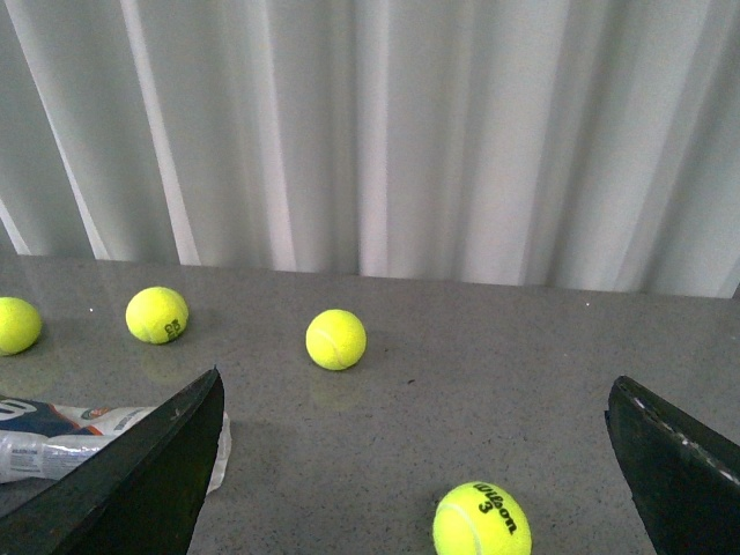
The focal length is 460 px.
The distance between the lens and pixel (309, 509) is 38 centimeters.
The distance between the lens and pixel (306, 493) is 39 centimeters.
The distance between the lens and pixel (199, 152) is 64 centimeters.
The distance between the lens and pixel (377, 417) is 47 centimeters.
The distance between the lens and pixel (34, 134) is 67 centimeters.
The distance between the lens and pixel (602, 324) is 62 centimeters.
